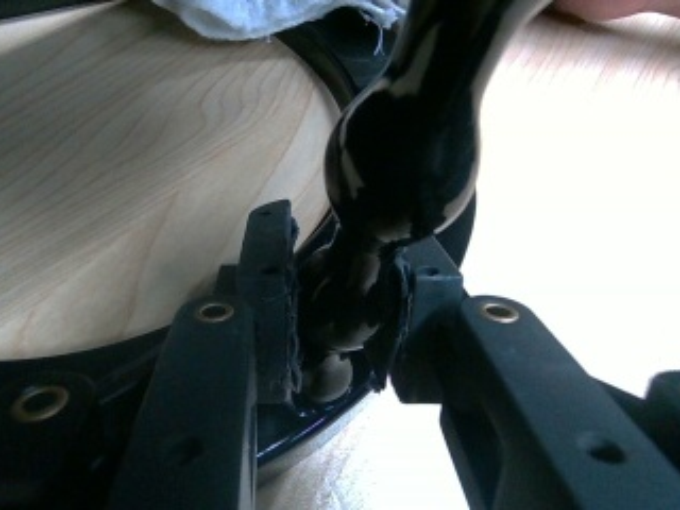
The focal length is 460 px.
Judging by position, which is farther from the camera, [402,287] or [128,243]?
[128,243]

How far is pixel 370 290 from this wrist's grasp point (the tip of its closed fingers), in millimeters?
27

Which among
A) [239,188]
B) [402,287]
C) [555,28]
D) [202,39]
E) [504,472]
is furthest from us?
[555,28]

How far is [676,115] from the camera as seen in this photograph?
0.777ft

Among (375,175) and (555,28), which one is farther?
(555,28)

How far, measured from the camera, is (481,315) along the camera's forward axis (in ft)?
0.256

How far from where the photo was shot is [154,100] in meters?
0.166

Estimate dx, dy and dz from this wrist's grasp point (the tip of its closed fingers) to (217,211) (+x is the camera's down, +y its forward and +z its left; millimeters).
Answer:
(-20, 29, 39)

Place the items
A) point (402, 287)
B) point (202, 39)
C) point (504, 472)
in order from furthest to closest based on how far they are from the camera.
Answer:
point (202, 39) → point (402, 287) → point (504, 472)

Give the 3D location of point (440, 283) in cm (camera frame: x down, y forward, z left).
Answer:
(0.5, 8.3, -1.7)

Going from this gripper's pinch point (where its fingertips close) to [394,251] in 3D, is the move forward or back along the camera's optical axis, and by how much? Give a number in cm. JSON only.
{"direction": "back", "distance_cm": 3.3}

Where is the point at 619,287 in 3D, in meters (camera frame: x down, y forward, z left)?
(0.011, 0.160, -0.091)

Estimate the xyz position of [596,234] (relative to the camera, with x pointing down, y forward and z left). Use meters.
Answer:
(-0.007, 0.173, -0.091)

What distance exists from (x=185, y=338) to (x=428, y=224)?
0.040m

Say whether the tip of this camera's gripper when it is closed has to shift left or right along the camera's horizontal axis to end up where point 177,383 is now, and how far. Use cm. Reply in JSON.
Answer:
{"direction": "left", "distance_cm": 2.2}

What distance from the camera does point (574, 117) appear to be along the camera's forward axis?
0.217 metres

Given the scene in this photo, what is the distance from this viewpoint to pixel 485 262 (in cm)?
15.4

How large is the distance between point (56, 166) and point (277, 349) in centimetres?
10.8

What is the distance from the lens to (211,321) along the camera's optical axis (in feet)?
0.237

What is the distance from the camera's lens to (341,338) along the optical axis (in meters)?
0.092

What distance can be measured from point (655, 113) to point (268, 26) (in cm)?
18.8

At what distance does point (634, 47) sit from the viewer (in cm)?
27.4

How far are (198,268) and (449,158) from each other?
87mm

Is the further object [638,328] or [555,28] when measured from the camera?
[555,28]

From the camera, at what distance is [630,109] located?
0.761 feet

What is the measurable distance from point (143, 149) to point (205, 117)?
28 mm
